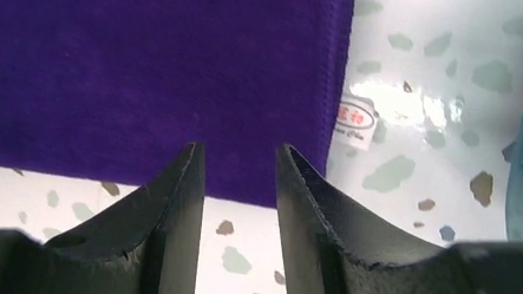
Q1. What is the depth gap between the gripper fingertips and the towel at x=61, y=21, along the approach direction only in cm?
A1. 9.1 centimetres

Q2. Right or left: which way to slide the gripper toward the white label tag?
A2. right

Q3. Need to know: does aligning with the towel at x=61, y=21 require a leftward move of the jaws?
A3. yes

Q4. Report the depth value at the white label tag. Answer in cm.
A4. 23.2 centimetres

